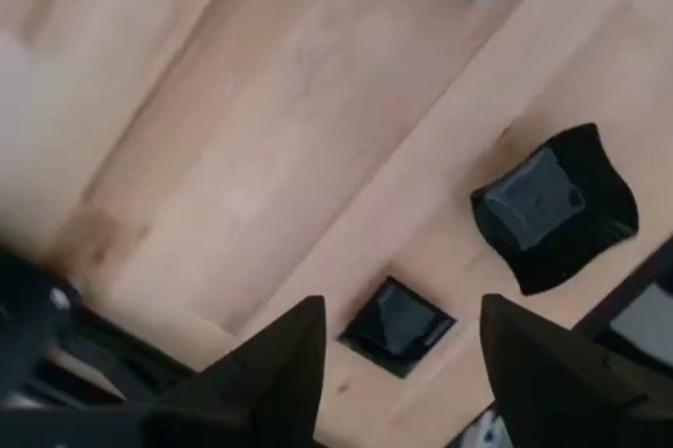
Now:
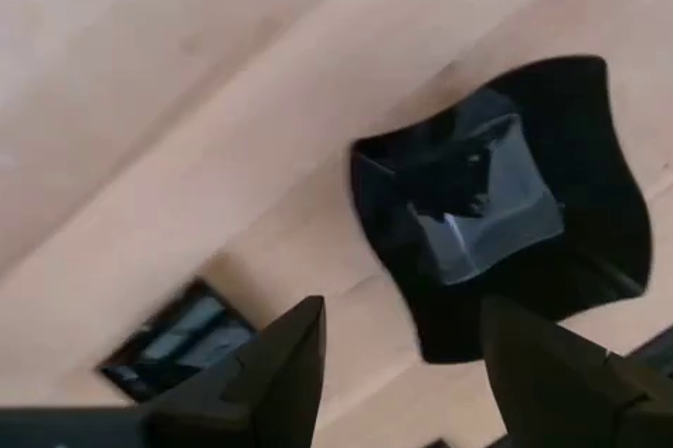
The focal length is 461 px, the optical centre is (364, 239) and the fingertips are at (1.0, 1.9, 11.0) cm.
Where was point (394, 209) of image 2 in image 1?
[492, 218]
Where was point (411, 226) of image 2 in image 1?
[499, 224]
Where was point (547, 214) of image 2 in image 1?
[575, 200]
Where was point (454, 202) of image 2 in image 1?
[524, 208]
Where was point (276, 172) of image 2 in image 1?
[418, 209]
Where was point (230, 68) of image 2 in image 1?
[384, 158]
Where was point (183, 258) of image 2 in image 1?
[372, 266]
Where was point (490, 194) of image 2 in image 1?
[543, 201]
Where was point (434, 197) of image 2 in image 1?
[513, 209]
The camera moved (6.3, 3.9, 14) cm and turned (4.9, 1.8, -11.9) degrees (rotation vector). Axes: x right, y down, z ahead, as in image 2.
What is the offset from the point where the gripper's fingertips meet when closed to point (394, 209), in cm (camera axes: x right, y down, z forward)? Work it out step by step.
Same point in image 1: (492, 218)
Lens distortion: small
Without the rotation = (492, 218) rotated by (-4.9, -1.8, 11.9) degrees = (474, 282)
Disparity in x = 474 - 394 = 80 px
Pixels from centre = 474 - 364 = 110 px
Depth = (focal length * move right - pixels from centre * move ahead) / disparity = (461 * 6.3 - 110 * 14) / 80 = (2904.3 - 1540) / 80 = 1364.3 / 80 = 17.1 cm
Right of the camera = (x - centre x) * depth / focal length = (394 - 364) * 17.1 / 461 = 1.1 cm
Down from the camera = (y - centre y) * depth / focal length = (209 - 239) * 17.1 / 461 = -1.1 cm
From the fingertips = (right, down, depth) - fingertips = (1.1, -1.1, 17.1) - (1.0, 1.9, 11.0) = (0.1, -3.0, 6.1) cm
Would closing now pinch that exact spot? no
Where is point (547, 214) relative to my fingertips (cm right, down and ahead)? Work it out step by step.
Same point in image 1: (575, 200)
Lens distortion: small
Without the rotation = (575, 200) rotated by (-4.9, -1.8, 11.9) degrees = (557, 282)
Disparity in y = 282 - 214 = 68 px
Pixels from centre = 282 - 239 = 43 px
Depth = (focal length * move down - pixels from centre * move ahead) / disparity = (461 * 3.9 - 43 * 14) / 68 = (1797.9 - 602) / 68 = 1195.9 / 68 = 17.6 cm
Right of the camera = (x - centre x) * depth / focal length = (547 - 364) * 17.6 / 461 = 7.0 cm
Down from the camera = (y - centre y) * depth / focal length = (214 - 239) * 17.6 / 461 = -1.0 cm
From the fingertips = (right, down, depth) - fingertips = (7.0, -1.0, 17.6) - (1.0, 1.9, 11.0) = (6.0, -2.9, 6.6) cm
Would closing now pinch that exact spot? no
